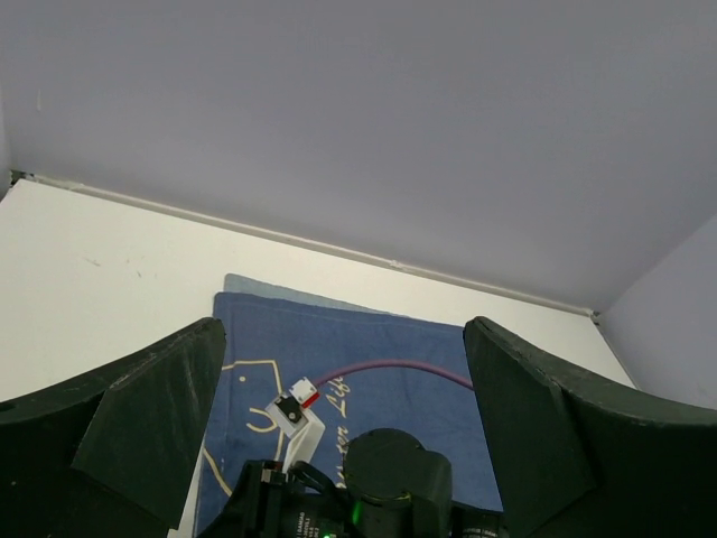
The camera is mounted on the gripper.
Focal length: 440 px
Q: With the point at (258, 344) as zero, what's the depth of the point at (668, 278) (cm)? Answer in JSON.
A: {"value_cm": 35.7}
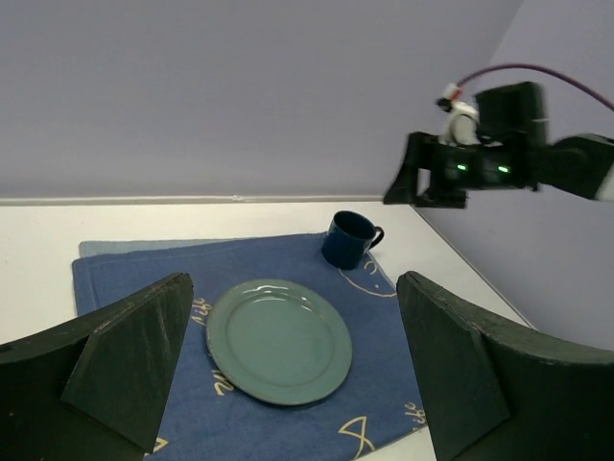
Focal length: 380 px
Q: With the point at (180, 443) as zero, what's the depth of the point at (393, 90) (cm)? Answer in JSON.
A: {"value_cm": 41.7}
